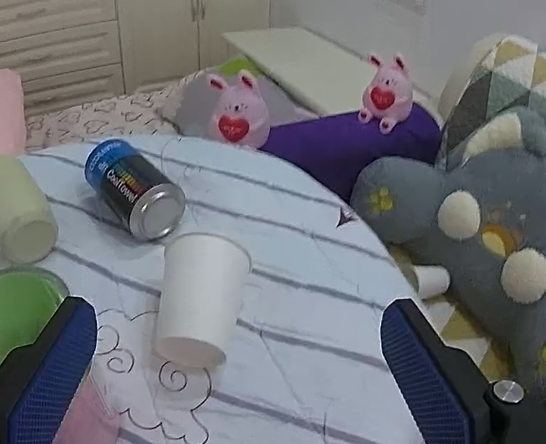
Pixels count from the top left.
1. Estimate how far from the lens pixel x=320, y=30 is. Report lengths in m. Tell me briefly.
Close to 1.74m.
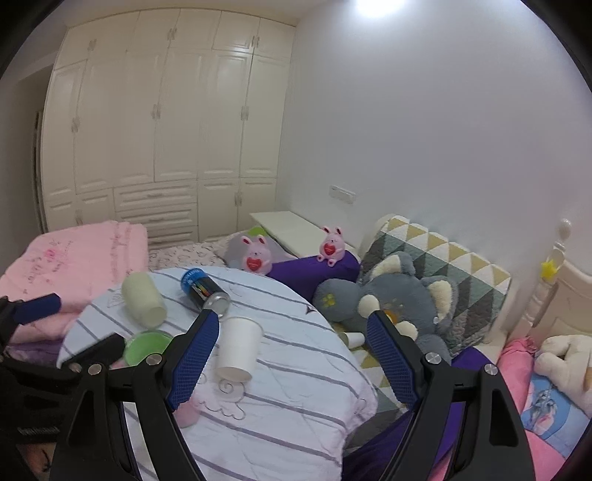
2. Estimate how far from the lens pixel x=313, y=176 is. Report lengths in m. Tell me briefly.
Close to 1.69m.
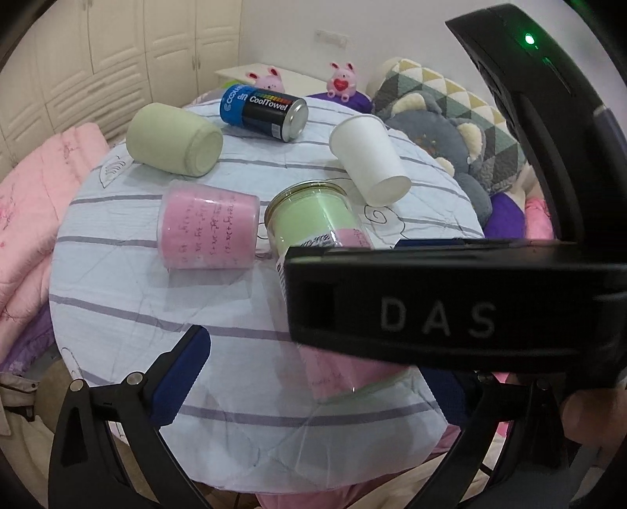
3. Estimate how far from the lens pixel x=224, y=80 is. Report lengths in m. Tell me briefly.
Close to 1.17m.
